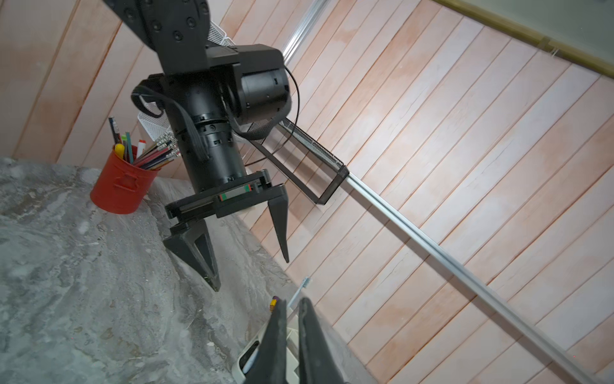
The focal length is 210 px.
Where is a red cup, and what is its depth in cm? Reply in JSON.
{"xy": [124, 181], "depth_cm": 44.8}
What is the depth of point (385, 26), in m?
0.769
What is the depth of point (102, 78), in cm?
48.0
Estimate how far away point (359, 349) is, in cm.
66.7
